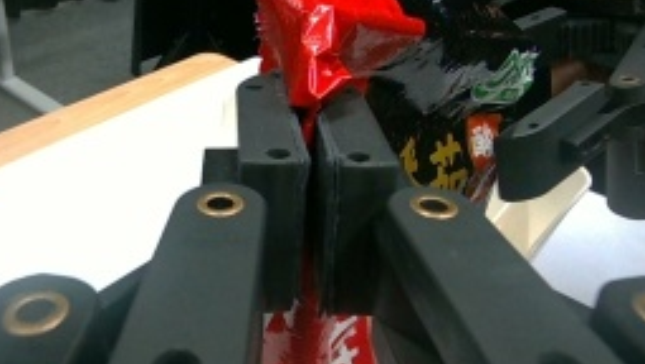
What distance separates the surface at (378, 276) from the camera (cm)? roughly 8.5 centimetres
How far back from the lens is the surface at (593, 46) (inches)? roughly 9.0 inches
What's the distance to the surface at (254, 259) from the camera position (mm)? roughly 64 millimetres
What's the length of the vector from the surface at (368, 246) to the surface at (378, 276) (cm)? roughly 0.5 centimetres
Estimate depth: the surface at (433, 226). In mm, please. roughly 72 millimetres
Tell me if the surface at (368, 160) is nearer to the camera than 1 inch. no
